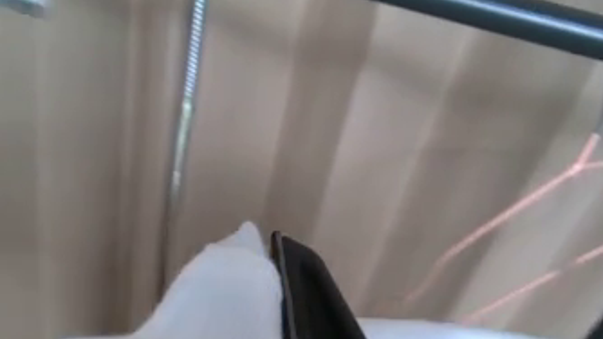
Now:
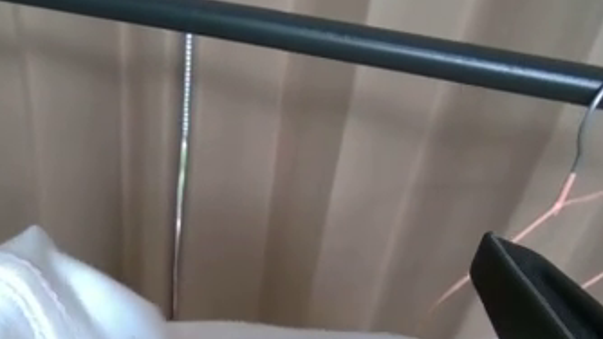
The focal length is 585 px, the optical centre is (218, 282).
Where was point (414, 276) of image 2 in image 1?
[414, 242]
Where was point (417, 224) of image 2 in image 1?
[422, 188]
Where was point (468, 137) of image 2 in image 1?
[482, 101]
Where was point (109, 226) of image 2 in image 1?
[108, 172]
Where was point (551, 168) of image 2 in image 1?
[567, 137]
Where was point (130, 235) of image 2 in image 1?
[130, 182]
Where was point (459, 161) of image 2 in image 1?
[470, 125]
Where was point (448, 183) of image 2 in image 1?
[457, 147]
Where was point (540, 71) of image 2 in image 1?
[573, 24]
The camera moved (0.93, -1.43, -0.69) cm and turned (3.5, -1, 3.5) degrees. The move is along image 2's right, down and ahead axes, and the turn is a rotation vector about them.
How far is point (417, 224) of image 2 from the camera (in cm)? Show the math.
Same point in image 1: (422, 188)
Lens distortion: small
Corrected for the turn = (422, 188) rotated by (-3.5, 1, -3.5) degrees = (427, 211)
Parallax in y = 211 - 224 = -13 px
Pixels from centre = 211 - 282 = -71 px
Depth = (focal length * move down - pixels from centre * move ahead) / parallax = (585 * (-1.43) - (-71) * (-0.69)) / (-13) = (-836.55 - 48.99) / (-13) = -885.54 / (-13) = 68.1 cm
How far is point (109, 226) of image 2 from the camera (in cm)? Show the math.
Same point in image 1: (108, 172)
Lens distortion: small
Corrected for the turn = (108, 172) rotated by (-3.5, 1, -3.5) degrees = (114, 215)
Parallax in y = 215 - 226 = -11 px
Pixels from centre = 215 - 282 = -67 px
Depth = (focal length * move down - pixels from centre * move ahead) / parallax = (585 * (-1.43) - (-67) * (-0.69)) / (-11) = (-836.55 - 46.23) / (-11) = -882.78 / (-11) = 80.3 cm
